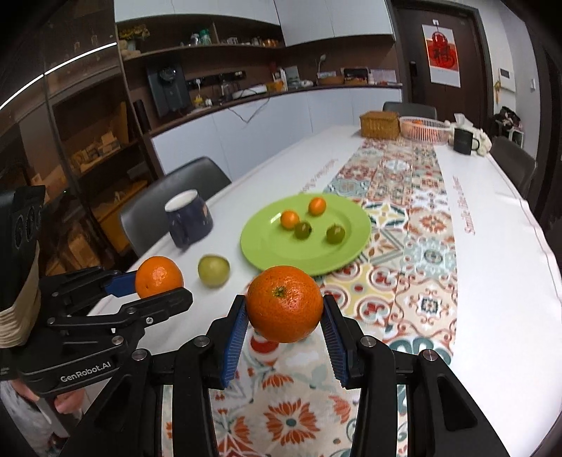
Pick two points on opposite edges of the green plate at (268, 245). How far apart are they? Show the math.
Physical span ≈ 21.4 cm
Opposite edges: (241, 233), (369, 235)
Span in the image = √((369 - 241)² + (235 - 233)²) = 128 px
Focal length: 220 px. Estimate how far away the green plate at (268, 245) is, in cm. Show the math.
Distance = focal length · physical span / span in the image = 220 · 21.4 / 128 = 36.8 cm
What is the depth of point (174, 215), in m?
0.375
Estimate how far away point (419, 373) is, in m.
0.056
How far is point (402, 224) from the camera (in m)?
0.344
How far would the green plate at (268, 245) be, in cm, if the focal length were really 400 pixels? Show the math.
Distance = focal length · physical span / span in the image = 400 · 21.4 / 128 = 66.9 cm
